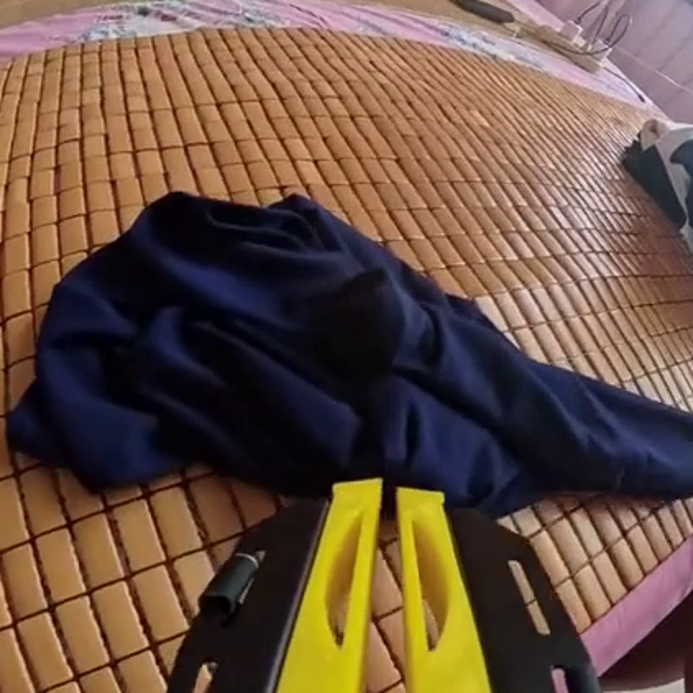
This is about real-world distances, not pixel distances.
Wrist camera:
(1) Measure how far the point at (x=488, y=257) and the point at (x=368, y=217) are from each other. A rough figure will do.
Solution: 10 centimetres
(2) For this image, determine the depth of the point at (x=368, y=217). A rough figure will do.
Solution: 37 centimetres
(3) Is the point at (x=475, y=628) farther from the camera than the point at (x=488, y=257), or is it the other way around?
Solution: the point at (x=488, y=257)
(4) What distance separates the point at (x=508, y=128) from the camera? A rough figure will do.
Solution: 54 centimetres
(5) How much distance separates the camera from the point at (x=628, y=569)? A rough figure will do.
Solution: 24 centimetres
(6) What's the camera depth reading for the point at (x=472, y=99)? A rough figure will do.
Solution: 56 centimetres
(7) Give me the depth of the point at (x=22, y=541). A rough figure will do.
Solution: 18 centimetres
